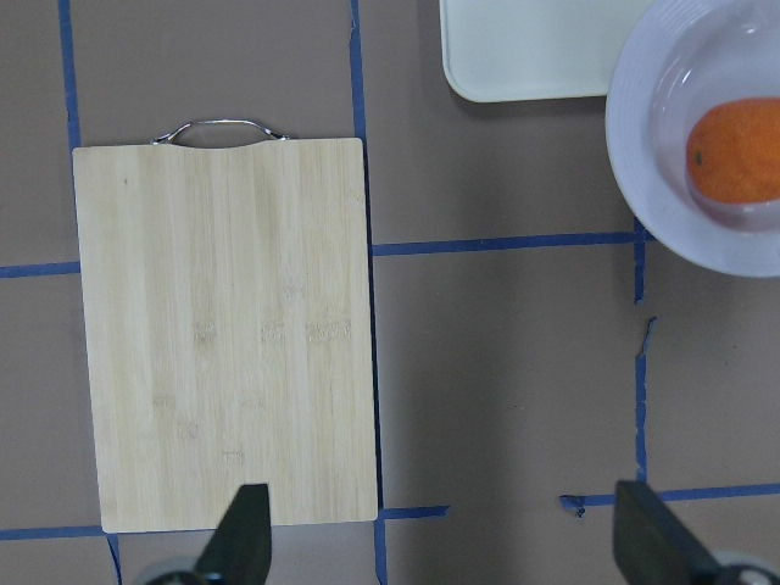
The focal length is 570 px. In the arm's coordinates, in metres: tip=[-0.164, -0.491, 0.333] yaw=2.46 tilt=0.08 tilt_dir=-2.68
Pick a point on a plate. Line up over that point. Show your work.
Plate: at (697, 55)
Going straight down, the gripper lands at: (397, 345)
Error right in the picture ≈ 0.213 m
Error up in the picture ≈ 0.213 m
Picture right, in the arm's axes = (cos(yaw), sin(yaw)) = (cos(2.46), sin(2.46)) = (-0.777, 0.630)
Picture up, in the arm's axes = (-sin(yaw), cos(yaw)) = (-0.630, -0.777)
Move = error right · picture right + error up · picture up = 0.213 · (-0.777, 0.630) + 0.213 · (-0.630, -0.777) = (-0.300, -0.031) m
Goal = tip + move = (-0.164, -0.491) + (-0.300, -0.031) = (-0.464, -0.522) m
Length of the move = √((-0.300)² + (-0.031)²) = 0.302 m
Already lined up (within 0.02 m)? 0.302 ≥ 0.02, so no
